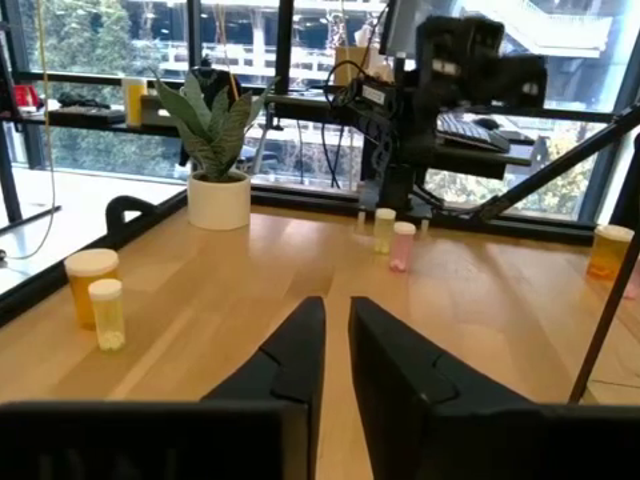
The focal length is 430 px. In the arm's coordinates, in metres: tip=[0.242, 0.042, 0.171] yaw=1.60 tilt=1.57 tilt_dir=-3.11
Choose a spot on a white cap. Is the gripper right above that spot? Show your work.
White cap: at (90, 262)
Spot straight below the gripper: below the picture
Error right in the picture ≈ -0.193 m
Error up in the picture ≈ 0.272 m
Picture right, in the arm's axes = (cos(yaw), sin(yaw)) = (cos(1.60), sin(1.60)) = (-0.029, 1.000)
Picture up, in the arm's axes = (-sin(yaw), cos(yaw)) = (-1.000, -0.029)
Move = error right × picture right + error up × picture up = -0.193 × (-0.029, 1.000) + 0.272 × (-1.000, -0.029) = (-0.266, -0.201) m
New position = tip + move = (0.242, 0.042) + (-0.266, -0.201) = (-0.024, -0.159) m
Distance to move = √((-0.266)² + (-0.201)²) = 0.333 m
Lined up (within 0.02 m)? 0.333 ≥ 0.02, so no
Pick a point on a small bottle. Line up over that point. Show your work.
Small bottle: at (104, 291)
Spot straight below the gripper: below the picture
Error right in the picture ≈ -0.163 m
Error up in the picture ≈ 0.232 m
Picture right, in the arm's axes = (cos(yaw), sin(yaw)) = (cos(1.60), sin(1.60)) = (-0.029, 1.000)
Picture up, in the arm's axes = (-sin(yaw), cos(yaw)) = (-1.000, -0.029)
Move = error right × picture right + error up × picture up = -0.163 × (-0.029, 1.000) + 0.232 × (-1.000, -0.029) = (-0.227, -0.170) m
New position = tip + move = (0.242, 0.042) + (-0.227, -0.170) = (0.015, -0.128) m
Distance to move = √((-0.227)² + (-0.170)²) = 0.284 m
Already lined up (within 0.02 m)? 0.284 ≥ 0.02, so no
